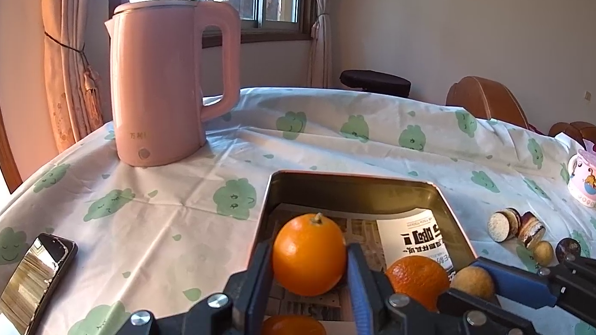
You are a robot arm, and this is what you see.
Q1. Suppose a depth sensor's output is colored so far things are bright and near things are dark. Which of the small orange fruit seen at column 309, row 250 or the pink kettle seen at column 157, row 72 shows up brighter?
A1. The pink kettle

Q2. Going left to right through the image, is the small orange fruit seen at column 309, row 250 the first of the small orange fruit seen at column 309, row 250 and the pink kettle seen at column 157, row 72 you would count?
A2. No

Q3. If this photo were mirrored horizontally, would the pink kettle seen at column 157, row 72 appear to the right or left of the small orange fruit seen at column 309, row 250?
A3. Right

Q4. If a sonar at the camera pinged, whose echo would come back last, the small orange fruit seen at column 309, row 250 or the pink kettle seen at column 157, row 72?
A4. The pink kettle

